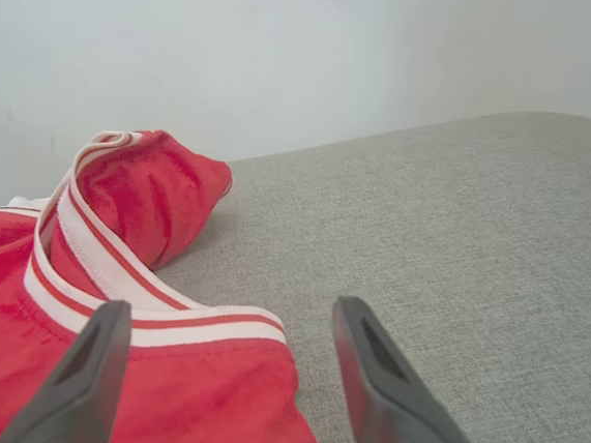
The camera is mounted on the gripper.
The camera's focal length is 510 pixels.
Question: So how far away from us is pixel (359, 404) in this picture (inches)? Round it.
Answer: around 3 inches

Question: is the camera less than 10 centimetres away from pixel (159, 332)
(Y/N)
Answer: N

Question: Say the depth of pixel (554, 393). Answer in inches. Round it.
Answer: around 7 inches

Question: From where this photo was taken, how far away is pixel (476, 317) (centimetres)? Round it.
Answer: around 21 centimetres

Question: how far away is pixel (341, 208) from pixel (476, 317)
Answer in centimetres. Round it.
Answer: around 12 centimetres

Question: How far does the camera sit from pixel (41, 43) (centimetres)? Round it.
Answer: around 50 centimetres

